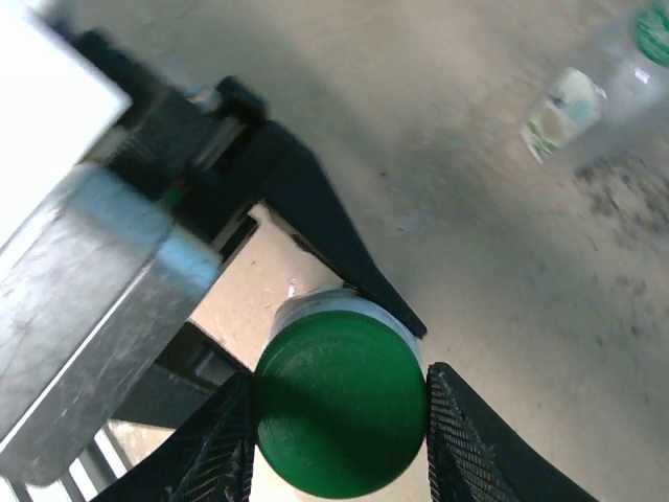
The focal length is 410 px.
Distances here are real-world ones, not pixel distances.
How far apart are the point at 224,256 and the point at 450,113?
231 millimetres

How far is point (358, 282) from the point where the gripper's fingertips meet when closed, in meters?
0.042

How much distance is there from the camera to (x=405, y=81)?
12.71 inches

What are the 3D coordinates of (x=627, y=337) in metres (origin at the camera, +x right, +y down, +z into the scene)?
(0.203, 0.061, 0.280)

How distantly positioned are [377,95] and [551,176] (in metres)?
0.145

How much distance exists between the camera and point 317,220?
0.124m

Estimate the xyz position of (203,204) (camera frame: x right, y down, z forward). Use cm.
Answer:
(-3.6, -1.2, 11.3)

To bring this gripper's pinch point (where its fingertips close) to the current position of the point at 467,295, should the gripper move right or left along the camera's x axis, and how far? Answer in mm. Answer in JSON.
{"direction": "right", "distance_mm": 93}

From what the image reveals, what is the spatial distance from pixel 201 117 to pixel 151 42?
0.342 metres

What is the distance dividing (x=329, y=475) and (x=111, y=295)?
0.064 meters

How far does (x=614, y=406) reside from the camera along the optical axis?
0.272 metres

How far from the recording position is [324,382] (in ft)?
0.303

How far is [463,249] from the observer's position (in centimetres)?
29.6

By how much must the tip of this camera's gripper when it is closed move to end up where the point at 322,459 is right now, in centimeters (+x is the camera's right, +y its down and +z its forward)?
(-0.4, 1.5, -0.4)

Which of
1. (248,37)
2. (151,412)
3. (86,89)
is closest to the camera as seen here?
(86,89)

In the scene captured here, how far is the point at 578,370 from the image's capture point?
0.277 m

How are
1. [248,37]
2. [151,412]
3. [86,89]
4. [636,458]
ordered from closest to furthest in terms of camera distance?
1. [86,89]
2. [151,412]
3. [636,458]
4. [248,37]

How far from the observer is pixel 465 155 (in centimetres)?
30.9

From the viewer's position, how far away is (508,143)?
310 millimetres

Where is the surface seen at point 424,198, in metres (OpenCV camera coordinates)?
(0.067, -0.037, 0.305)

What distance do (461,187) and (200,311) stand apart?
0.212 meters

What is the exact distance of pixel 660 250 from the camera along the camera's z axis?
0.290 metres

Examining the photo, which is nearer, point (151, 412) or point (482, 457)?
point (482, 457)

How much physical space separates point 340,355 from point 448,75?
11.54 inches

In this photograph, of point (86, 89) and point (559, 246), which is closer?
point (86, 89)

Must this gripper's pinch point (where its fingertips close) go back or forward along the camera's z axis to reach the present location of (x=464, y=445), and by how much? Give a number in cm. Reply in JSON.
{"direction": "back", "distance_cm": 2.5}

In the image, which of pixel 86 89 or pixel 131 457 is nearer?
pixel 86 89
